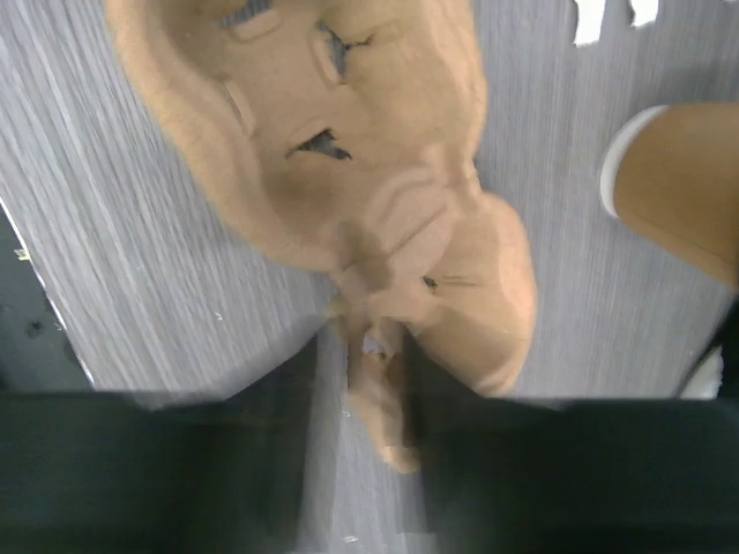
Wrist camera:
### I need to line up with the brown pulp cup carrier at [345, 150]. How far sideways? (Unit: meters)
Left: 0.006 m

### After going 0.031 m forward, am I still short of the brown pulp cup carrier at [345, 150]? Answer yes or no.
Yes

